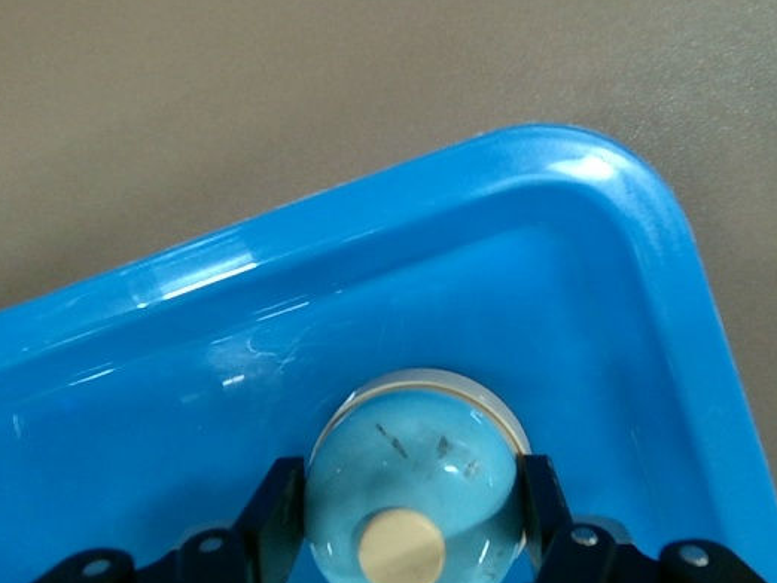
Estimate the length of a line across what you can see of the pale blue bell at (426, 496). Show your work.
Actual span ≈ 5.3 cm
Edges: (306, 493), (520, 500)
Span in pixels = √((520 - 306)² + (500 - 493)²) = 214 px
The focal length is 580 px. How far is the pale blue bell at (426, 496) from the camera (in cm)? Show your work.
Distance from the camera = focal length × actual span / span in pixels = 580 × 5.3 / 214 = 14.4 cm
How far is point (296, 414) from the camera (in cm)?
17.6
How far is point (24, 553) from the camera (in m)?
0.187
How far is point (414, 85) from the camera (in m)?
0.170
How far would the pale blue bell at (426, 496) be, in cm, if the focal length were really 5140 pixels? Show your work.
Distance from the camera = focal length × actual span / span in pixels = 5140 × 5.3 / 214 = 127.3 cm
